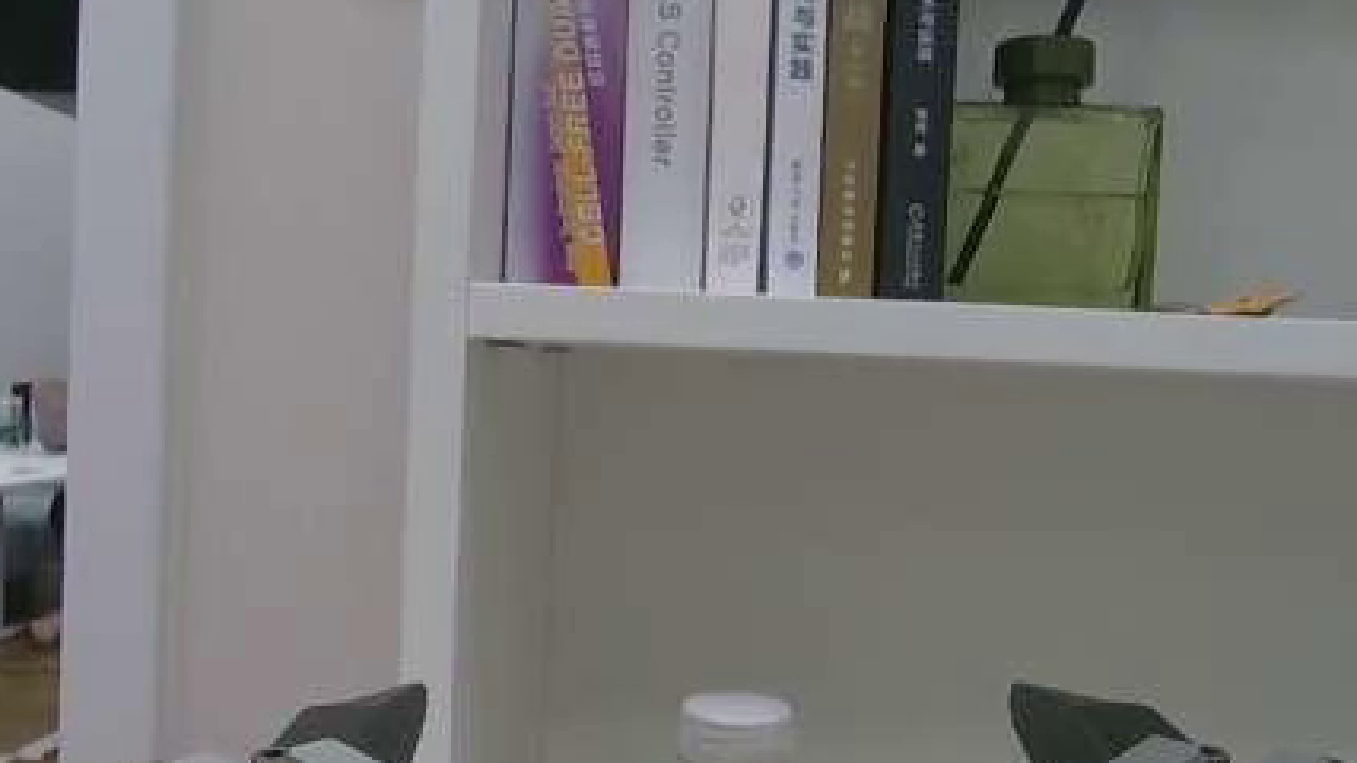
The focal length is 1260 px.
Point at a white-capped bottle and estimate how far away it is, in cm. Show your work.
Pixel: (732, 755)
Endpoints: (678, 755), (789, 755)
Apparent size = 789 - 678 = 111 px
Actual size ≈ 3.8 cm
Distance from the camera = focal length × actual size / apparent size = 1260 × 3.8 / 111 = 43.1 cm
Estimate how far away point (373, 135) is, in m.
0.649
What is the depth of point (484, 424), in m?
0.441
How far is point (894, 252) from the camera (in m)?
0.447
